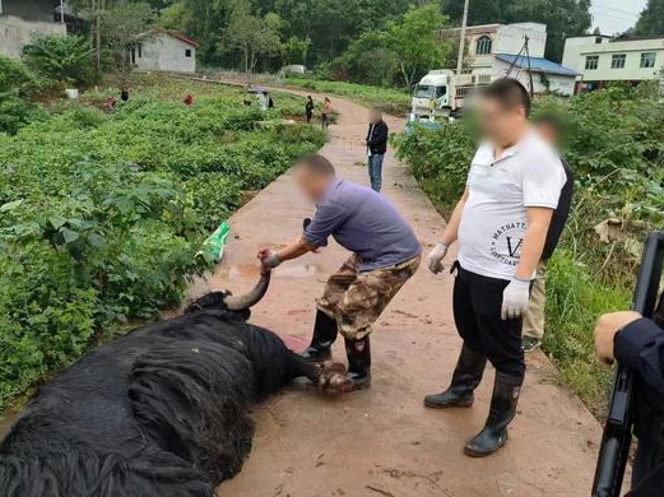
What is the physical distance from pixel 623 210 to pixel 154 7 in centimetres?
6798

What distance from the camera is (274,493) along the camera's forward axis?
8.83 feet

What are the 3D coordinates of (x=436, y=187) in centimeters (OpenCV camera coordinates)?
(180, -104, 1028)

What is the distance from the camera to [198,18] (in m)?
54.3

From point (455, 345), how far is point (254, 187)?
23.2 feet

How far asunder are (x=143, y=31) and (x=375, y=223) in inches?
1655

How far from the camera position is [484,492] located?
2750 mm

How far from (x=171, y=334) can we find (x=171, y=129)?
15613 mm

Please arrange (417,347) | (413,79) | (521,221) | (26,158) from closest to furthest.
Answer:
(521,221)
(417,347)
(26,158)
(413,79)

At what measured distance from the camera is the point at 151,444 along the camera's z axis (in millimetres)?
2163

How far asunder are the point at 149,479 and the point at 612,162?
779cm

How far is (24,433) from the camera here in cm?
203

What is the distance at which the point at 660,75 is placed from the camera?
2050 centimetres

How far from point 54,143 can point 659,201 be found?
13.6 metres

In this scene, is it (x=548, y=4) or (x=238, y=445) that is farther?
(x=548, y=4)

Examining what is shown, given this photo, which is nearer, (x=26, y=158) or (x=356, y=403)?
(x=356, y=403)

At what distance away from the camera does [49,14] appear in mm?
37296

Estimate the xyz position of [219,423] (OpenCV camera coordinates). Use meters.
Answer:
(-0.50, 0.78, 2.65)

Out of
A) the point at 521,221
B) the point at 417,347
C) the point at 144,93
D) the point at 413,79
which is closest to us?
the point at 521,221

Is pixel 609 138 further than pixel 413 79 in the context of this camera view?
No

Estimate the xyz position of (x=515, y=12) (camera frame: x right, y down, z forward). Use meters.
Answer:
(20.53, -26.41, 67.28)

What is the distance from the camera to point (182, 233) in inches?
210

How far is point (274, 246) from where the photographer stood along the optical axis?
21.9ft
